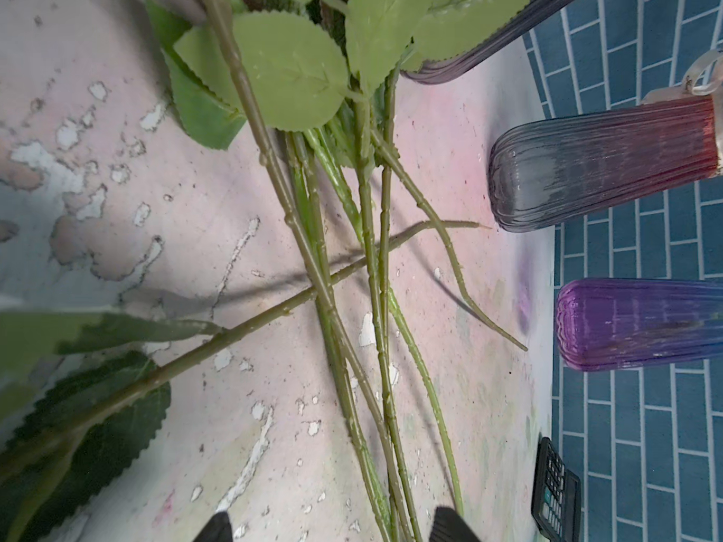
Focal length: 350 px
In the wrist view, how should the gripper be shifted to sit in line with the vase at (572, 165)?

Right 9.0 in, up 2.3 in.

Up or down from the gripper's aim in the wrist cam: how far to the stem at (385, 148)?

Up 3.2 in.

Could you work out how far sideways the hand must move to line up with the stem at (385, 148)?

Right 1.0 in.

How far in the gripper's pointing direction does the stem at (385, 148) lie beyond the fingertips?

4.1 in.

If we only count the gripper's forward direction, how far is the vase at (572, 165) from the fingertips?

11.5 in.

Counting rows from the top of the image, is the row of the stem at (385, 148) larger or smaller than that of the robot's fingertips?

Smaller.

